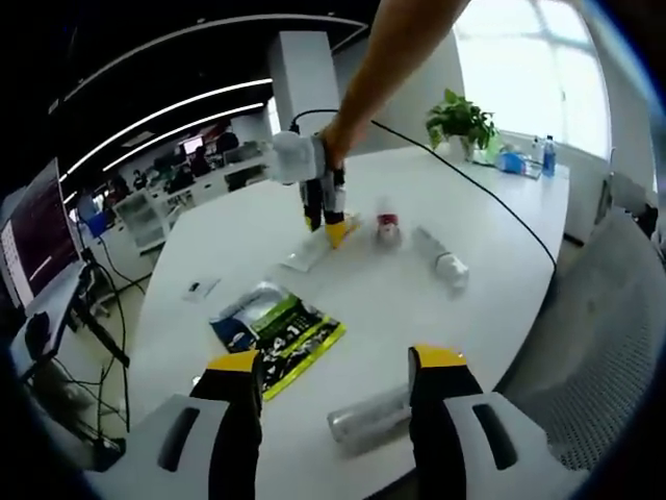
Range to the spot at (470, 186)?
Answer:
Approximately 57.0 cm
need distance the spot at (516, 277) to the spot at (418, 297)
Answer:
Approximately 15.9 cm
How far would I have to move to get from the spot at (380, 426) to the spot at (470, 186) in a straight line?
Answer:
Approximately 67.2 cm
